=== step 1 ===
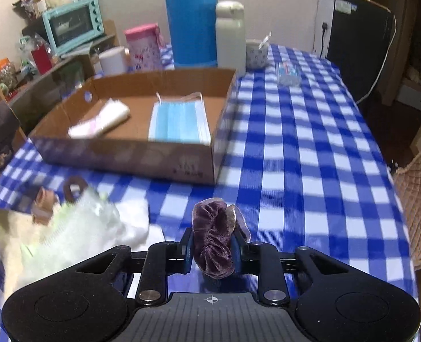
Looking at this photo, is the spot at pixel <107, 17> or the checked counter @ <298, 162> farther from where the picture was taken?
the spot at pixel <107, 17>
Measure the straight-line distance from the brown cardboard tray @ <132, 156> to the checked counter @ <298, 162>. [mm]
219 mm
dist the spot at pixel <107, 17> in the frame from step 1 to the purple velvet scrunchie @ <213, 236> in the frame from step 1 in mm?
1554 mm
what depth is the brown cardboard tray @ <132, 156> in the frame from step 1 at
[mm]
250 mm
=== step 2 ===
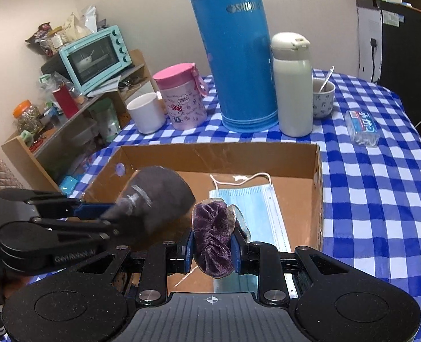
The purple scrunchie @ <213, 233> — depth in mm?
128 mm
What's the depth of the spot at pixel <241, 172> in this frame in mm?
329 mm
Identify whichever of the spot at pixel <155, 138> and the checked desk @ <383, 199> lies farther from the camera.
the spot at pixel <155, 138>
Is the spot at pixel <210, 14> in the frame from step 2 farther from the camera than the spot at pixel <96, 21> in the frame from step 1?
no
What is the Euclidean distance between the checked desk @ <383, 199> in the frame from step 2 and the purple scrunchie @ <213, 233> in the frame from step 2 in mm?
271 mm
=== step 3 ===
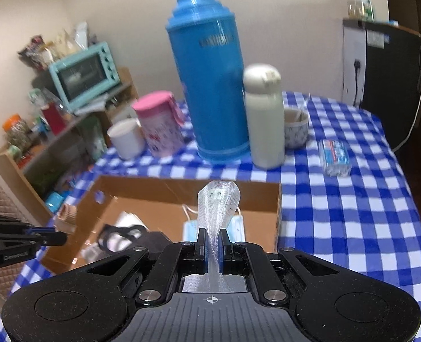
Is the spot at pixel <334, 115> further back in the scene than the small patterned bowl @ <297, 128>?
yes
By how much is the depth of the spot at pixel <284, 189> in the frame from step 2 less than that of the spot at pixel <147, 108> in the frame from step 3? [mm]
136 mm
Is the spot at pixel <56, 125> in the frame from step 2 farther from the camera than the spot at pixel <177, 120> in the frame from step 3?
yes
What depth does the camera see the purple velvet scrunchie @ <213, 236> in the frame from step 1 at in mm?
130 mm
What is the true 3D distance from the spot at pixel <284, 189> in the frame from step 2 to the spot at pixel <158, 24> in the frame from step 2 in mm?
1172 mm
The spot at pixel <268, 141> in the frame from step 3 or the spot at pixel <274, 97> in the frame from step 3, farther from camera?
the spot at pixel <268, 141> in the frame from step 3
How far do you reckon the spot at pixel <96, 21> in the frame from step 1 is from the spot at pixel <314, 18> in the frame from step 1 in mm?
1292 mm
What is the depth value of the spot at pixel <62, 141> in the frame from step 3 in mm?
1027 mm
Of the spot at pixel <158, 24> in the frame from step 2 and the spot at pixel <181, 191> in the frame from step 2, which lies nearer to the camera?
the spot at pixel <181, 191> in the frame from step 2
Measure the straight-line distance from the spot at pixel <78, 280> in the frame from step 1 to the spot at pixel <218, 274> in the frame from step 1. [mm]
89 mm
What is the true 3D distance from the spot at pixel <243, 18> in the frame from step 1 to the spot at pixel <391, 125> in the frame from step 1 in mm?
2165 mm
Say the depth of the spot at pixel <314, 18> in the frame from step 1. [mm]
832 mm
